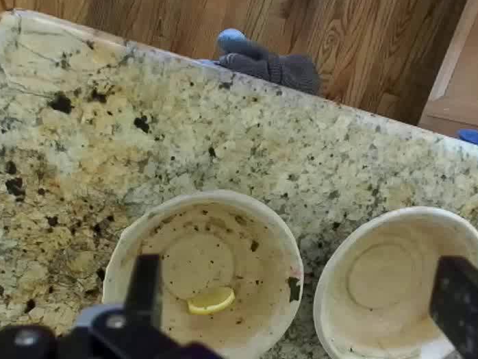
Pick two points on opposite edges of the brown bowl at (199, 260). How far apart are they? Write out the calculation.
Real size: about 20.1 cm
Opposite edges: (128, 226), (297, 310)
Size in pixels = sqrt((297 - 128)^2 + (310 - 226)^2) = 189 px
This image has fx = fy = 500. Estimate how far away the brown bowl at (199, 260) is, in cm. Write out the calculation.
Depth = focal length * real size / size in pixels = 500 * 20.1 / 189 = 53.2 cm
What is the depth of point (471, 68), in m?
1.334
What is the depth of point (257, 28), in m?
1.412
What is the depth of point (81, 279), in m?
0.553
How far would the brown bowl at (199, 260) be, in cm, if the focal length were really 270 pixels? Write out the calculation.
Depth = focal length * real size / size in pixels = 270 * 20.1 / 189 = 28.7 cm
